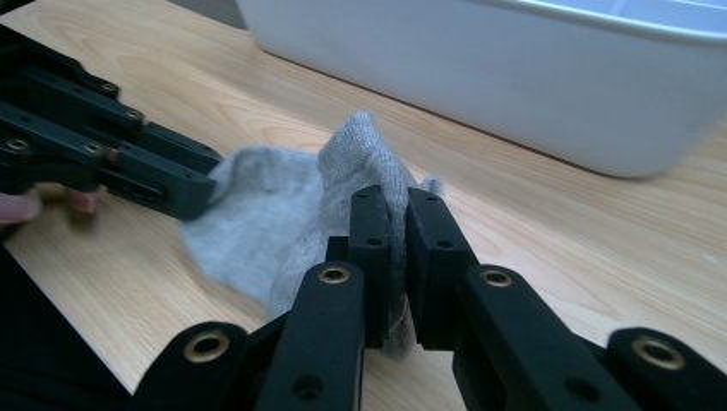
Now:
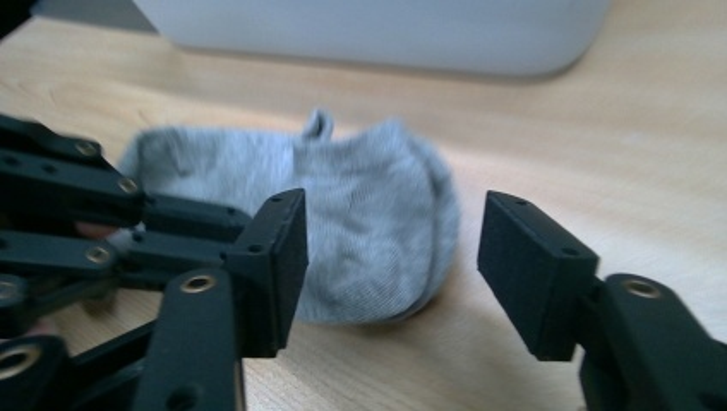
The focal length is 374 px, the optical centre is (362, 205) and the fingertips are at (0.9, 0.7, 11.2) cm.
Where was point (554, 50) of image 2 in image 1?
[648, 164]
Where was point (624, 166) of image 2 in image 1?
[704, 284]
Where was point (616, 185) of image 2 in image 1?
[696, 300]
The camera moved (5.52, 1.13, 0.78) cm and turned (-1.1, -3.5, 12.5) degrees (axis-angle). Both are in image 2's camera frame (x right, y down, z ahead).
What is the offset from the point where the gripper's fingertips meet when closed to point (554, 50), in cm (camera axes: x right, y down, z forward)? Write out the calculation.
Same point in image 1: (648, 164)
Lens distortion: small
Corrected for the turn = (648, 164) rotated by (1.1, 3.5, -12.5) degrees = (669, 88)
Parallax in x = 669 - 554 = 115 px
Pixels from centre = 669 - 362 = 307 px
Depth = (focal length · move right - pixels from centre · move ahead) / parallax = (374 · 5.52 - 307 · 0.78) / 115 = (2064.48 - 239.46) / 115 = 1825.02 / 115 = 15.9 cm
Right of the camera = (x - centre x) · depth / focal length = (554 - 362) · 15.9 / 374 = 8.2 cm
Down from the camera = (y - centre y) · depth / focal length = (50 - 205) · 15.9 / 374 = -6.6 cm
From the fingertips = (right, down, depth) - fingertips = (8.2, -6.6, 15.9) - (0.9, 0.7, 11.2) = (7.3, -7.3, 4.7) cm
If I closed now, would that point be between the fingertips? no
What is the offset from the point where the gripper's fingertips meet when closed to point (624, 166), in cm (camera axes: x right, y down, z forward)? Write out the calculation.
Same point in image 1: (704, 284)
Lens distortion: small
Corrected for the turn = (704, 284) rotated by (1.1, 3.5, -12.5) degrees = (757, 198)
Parallax in x = 757 - 624 = 133 px
Pixels from centre = 757 - 362 = 395 px
Depth = (focal length · move right - pixels from centre · move ahead) / parallax = (374 · 5.52 - 395 · 0.78) / 133 = (2064.48 - 308.1) / 133 = 1756.38 / 133 = 13.2 cm
Right of the camera ≈ 9.4 cm
Down from the camera ≈ -1.4 cm
From the fingertips = (right, down, depth) - fingertips = (9.4, -1.4, 13.2) - (0.9, 0.7, 11.2) = (8.5, -2.1, 2.0) cm
If I closed now, would that point be between the fingertips? no
